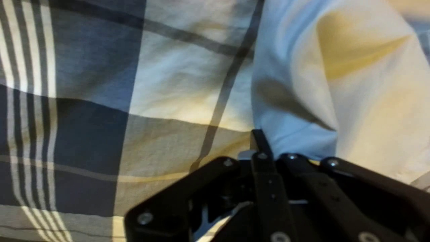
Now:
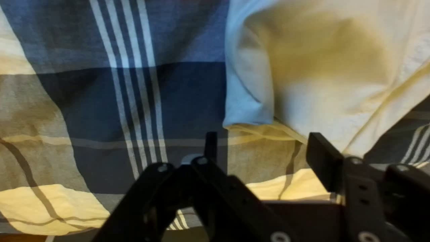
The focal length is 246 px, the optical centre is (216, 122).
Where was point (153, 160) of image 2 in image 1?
[39, 180]
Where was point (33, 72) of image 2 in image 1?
out of view
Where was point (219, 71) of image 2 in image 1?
[120, 117]
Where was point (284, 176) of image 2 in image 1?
hidden
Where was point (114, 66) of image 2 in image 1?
[11, 86]
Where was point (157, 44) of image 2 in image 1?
[62, 80]
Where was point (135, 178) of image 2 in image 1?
[14, 192]
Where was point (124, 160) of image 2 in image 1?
[6, 173]
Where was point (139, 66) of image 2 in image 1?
[38, 93]
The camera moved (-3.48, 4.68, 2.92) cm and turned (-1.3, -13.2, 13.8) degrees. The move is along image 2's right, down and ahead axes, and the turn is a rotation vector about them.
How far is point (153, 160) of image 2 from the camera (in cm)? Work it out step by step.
Match in image 1: (39, 180)
Lens distortion: small
Corrected for the turn = (39, 180) rotated by (1.3, 13.2, -13.8) degrees = (129, 197)
Shift in y = 197 - 160 = 37 px
Pixels from centre = 197 - 122 = 75 px
Depth = (focal length * move down - pixels from centre * move ahead) / shift = (246 * 4.68 - 75 * 2.92) / 37 = (1151.28 - 219) / 37 = 932.28 / 37 = 25.2 cm
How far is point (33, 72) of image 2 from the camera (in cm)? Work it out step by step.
Match in image 1: out of view, so can't triangulate
Depth ~ 20.3 cm
